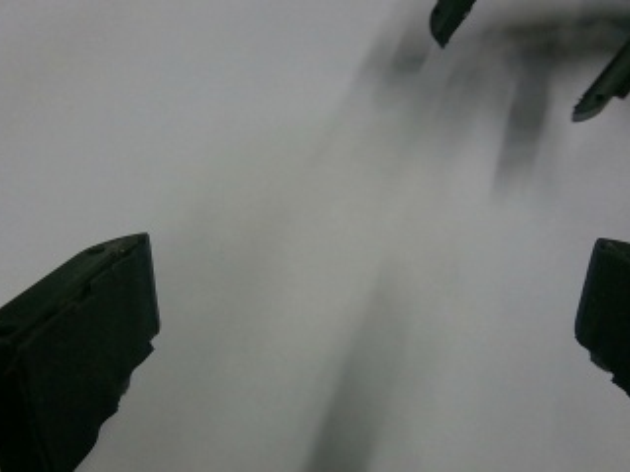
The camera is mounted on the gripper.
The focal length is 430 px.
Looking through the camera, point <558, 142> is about 254 mm away.
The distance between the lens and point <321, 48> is 281 mm.
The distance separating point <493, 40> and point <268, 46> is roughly 160 mm.
